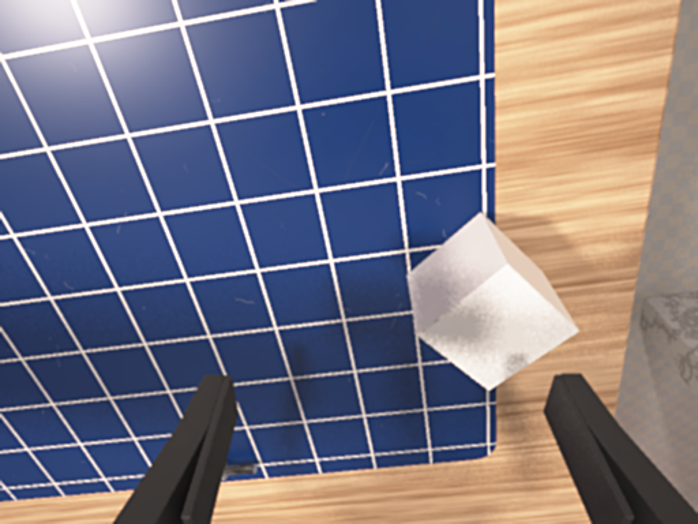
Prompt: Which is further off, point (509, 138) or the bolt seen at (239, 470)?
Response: The bolt seen at (239, 470)

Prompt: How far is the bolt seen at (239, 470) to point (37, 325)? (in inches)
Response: 5.0 in

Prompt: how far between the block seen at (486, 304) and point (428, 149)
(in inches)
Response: 2.4 in

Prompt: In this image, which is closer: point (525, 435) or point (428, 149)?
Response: Point (428, 149)

